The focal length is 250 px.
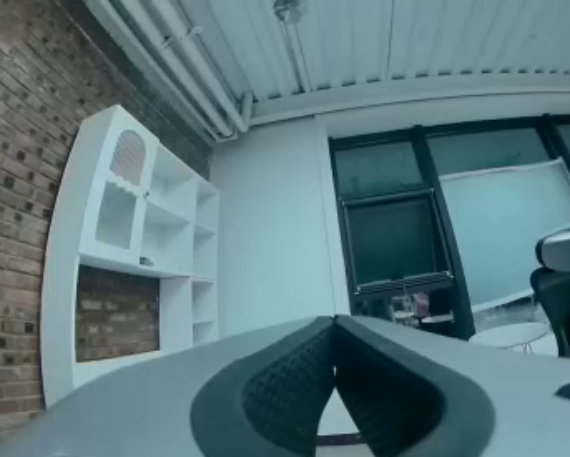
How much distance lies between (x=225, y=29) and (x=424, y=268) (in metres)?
2.50

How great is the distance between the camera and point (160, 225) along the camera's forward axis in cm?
150.8

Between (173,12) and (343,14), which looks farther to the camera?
(343,14)

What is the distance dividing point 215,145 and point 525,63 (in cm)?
329.4

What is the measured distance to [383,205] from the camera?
7.019 feet

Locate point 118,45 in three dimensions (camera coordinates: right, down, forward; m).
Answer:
(-1.073, -1.063, 1.195)

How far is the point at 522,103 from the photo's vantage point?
67.58 inches

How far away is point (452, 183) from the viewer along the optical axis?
6.531 feet

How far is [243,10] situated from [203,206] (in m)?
1.41

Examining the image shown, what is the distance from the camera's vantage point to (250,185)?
6.982ft

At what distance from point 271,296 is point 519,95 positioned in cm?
306.9

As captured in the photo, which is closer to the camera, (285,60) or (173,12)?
(173,12)

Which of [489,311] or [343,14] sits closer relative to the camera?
[343,14]

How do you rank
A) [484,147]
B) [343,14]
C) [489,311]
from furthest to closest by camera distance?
1. [484,147]
2. [489,311]
3. [343,14]

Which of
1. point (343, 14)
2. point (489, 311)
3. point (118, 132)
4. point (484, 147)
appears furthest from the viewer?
point (484, 147)

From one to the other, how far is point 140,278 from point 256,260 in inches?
32.29

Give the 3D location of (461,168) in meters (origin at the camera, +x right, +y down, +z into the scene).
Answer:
(1.720, -0.567, 2.027)

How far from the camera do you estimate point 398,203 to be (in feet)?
6.92

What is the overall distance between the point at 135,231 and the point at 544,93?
370.1 centimetres

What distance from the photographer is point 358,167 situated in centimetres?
233.9

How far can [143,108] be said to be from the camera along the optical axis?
147.3 centimetres

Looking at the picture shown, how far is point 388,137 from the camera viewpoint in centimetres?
228.3

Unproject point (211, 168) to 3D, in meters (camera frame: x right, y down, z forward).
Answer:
(-0.683, -0.539, 2.270)
